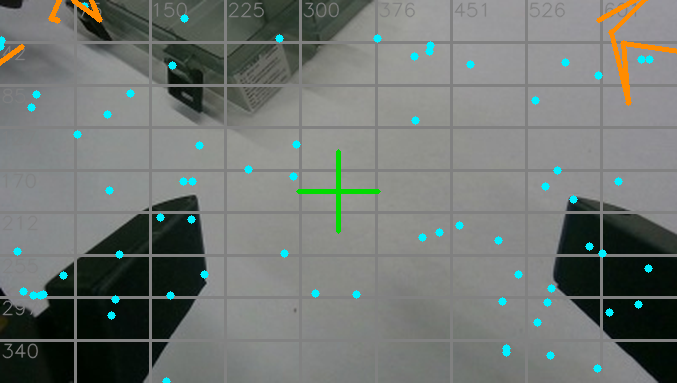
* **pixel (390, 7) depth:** 0.248 m
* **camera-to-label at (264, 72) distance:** 0.202 m
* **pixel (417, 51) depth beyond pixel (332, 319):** 0.069 m
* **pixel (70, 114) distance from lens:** 0.240 m
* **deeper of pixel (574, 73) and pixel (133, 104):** pixel (133, 104)
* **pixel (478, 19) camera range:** 0.230 m
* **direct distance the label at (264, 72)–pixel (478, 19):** 0.138 m
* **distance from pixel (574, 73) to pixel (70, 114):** 0.307 m
